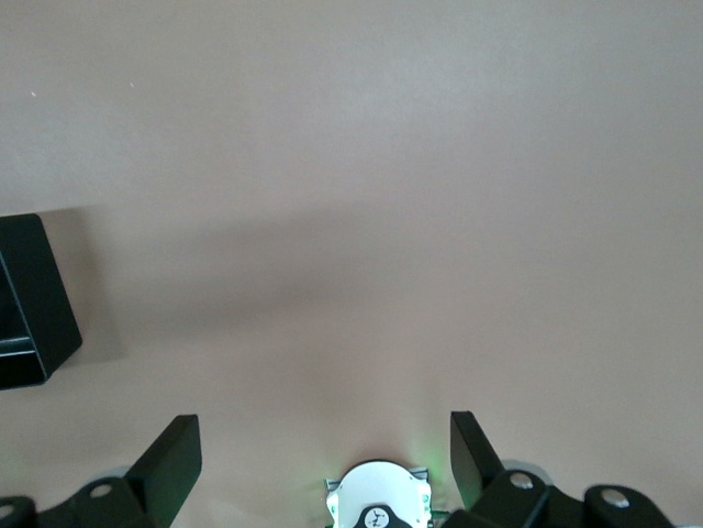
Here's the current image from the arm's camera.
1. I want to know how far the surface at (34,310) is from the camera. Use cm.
58.0 centimeters
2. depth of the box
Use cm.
57.2 centimeters
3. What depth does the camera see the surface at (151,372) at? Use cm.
69.8 centimeters
